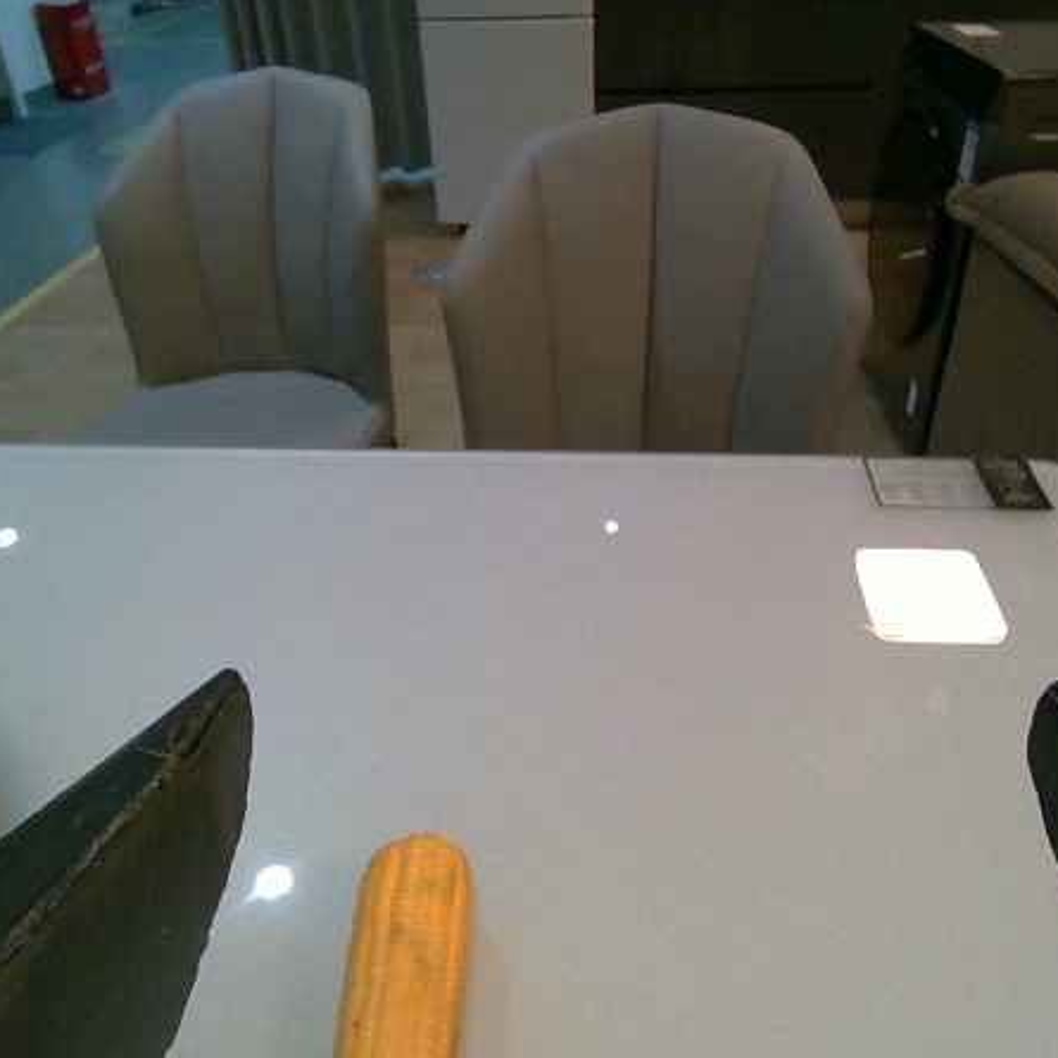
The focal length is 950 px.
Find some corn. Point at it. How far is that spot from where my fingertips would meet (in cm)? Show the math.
Where the fingertips would meet: pixel (636, 711), depth ≈ 10.0 cm
Corn: pixel (405, 956), depth ≈ 38.1 cm
Ahead = object depth − fingertip depth = 38.1 − 10.0 = 28.1 cm
Right of the fingertips ≈ -7.1 cm
Down from the fingertips ≈ 16.3 cm
Straight-line distance = √(ahead² + right² + down²) = √(28.1² + (-7.1)² + 16.3²) = 33.3 cm
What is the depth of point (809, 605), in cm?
67.1
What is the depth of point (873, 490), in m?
0.798
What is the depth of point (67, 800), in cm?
7.8
